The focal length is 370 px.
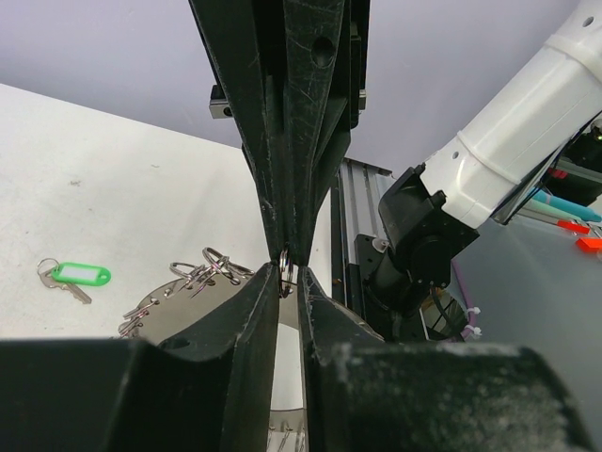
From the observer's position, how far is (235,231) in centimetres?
44.7

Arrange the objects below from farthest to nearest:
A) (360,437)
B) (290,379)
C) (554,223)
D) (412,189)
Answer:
(554,223) → (412,189) → (290,379) → (360,437)

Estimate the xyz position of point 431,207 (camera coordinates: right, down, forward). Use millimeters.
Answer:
(111, -19, 310)

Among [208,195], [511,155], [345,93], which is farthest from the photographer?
[208,195]

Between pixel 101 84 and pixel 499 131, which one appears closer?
pixel 499 131

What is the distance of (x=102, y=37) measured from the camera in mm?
538

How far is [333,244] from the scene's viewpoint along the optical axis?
48.1 cm

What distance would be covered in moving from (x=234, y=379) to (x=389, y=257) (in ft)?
1.09

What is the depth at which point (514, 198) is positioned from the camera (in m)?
0.63

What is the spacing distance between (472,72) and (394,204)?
0.31 m

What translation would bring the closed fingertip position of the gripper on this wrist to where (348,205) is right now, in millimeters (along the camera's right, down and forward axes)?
(80, -54, 412)

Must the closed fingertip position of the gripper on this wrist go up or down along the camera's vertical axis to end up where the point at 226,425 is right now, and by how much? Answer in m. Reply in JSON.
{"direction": "down", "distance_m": 0.016}

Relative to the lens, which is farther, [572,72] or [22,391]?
[572,72]

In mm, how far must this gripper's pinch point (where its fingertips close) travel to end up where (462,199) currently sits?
211

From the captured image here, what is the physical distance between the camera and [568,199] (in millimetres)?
1174

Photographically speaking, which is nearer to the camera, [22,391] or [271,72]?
[22,391]

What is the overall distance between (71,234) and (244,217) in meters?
0.19

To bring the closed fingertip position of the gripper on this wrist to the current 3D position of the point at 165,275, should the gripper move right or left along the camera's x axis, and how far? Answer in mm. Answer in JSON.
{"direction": "left", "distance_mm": 129}

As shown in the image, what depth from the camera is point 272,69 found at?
13.7cm

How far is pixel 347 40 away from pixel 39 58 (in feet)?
2.05

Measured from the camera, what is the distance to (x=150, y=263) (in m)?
0.37

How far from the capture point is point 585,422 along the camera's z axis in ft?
1.24

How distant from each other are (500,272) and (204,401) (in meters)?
0.58

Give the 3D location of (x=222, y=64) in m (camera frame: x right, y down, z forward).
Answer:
(-0.027, -0.058, 0.128)

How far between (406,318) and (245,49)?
344 mm

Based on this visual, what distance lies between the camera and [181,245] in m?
0.41

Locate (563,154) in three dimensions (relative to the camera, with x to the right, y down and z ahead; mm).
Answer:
(814, -231, 1123)
